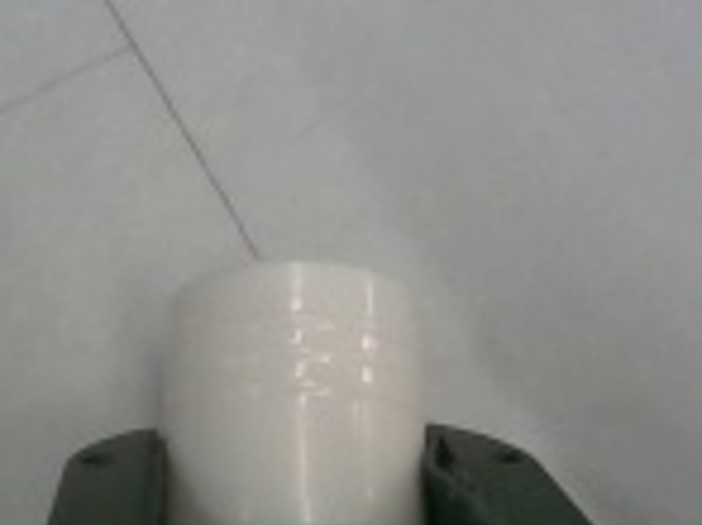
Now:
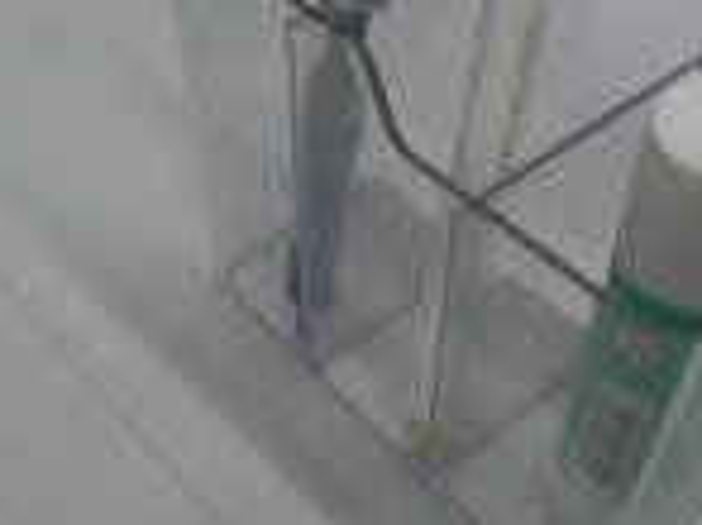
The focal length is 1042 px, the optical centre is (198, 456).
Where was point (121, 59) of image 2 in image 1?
out of view
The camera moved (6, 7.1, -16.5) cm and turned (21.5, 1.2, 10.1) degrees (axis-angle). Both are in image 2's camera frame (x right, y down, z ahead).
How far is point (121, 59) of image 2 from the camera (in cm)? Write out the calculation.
Same point in image 1: out of view, so can't triangulate
Depth by eye ≈ 33.3 cm
